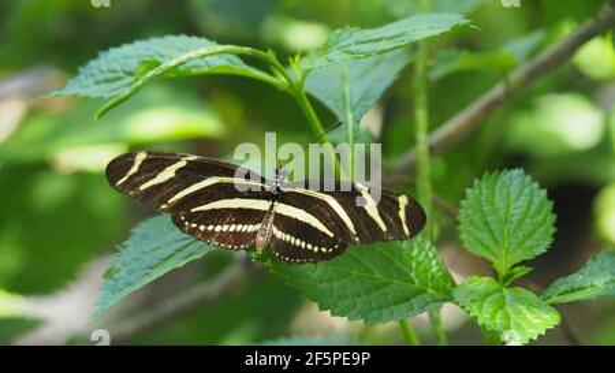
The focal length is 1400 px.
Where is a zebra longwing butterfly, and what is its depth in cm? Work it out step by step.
Pixel: (263, 206)
Edge pixels: (107, 176), (416, 234)
Size in the image = √((416 - 107)² + (234 - 176)²) = 314 px
Actual size ≈ 7.8 cm
Depth = focal length · actual size / size in the image = 1400 · 7.8 / 314 = 34.8 cm
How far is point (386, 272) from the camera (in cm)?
34.2
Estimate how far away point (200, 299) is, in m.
0.501
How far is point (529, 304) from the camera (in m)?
0.328
